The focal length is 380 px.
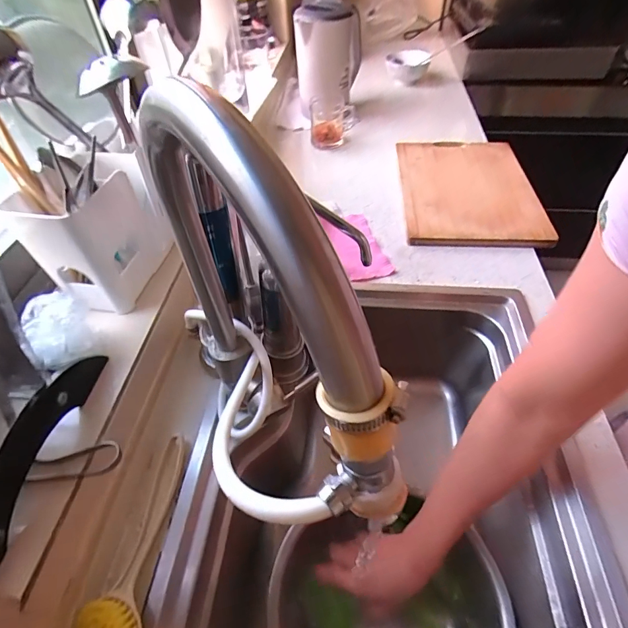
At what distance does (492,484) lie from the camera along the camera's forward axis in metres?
0.384

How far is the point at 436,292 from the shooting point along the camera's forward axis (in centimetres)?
60.0

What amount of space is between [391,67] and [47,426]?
4.017ft

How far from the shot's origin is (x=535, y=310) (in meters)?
0.584

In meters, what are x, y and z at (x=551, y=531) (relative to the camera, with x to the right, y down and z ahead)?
(0.257, 0.236, 0.408)

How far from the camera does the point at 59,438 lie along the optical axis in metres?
0.418

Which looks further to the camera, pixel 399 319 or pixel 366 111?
pixel 366 111

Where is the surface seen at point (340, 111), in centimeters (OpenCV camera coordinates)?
(6.5, -49.2, 92.9)

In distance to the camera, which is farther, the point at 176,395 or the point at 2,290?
the point at 176,395

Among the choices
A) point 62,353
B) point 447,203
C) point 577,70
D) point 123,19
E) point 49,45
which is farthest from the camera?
point 577,70

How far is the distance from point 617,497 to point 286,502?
0.416 meters

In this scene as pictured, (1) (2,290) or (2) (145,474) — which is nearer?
(1) (2,290)

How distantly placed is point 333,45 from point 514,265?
0.692 meters

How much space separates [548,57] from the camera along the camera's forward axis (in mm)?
1134

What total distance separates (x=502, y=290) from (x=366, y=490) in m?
0.500

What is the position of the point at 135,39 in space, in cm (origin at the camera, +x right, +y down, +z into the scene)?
(-22.9, -35.3, 49.5)

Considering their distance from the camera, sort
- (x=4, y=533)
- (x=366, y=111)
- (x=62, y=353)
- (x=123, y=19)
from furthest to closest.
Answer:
1. (x=366, y=111)
2. (x=123, y=19)
3. (x=62, y=353)
4. (x=4, y=533)

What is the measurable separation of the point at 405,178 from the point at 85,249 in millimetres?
610

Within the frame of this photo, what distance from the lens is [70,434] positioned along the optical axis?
42.2 cm

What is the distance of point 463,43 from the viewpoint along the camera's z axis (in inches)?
44.95

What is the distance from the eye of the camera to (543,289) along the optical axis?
0.597 meters

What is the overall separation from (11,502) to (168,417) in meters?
0.173

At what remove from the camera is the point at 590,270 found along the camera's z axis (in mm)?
301
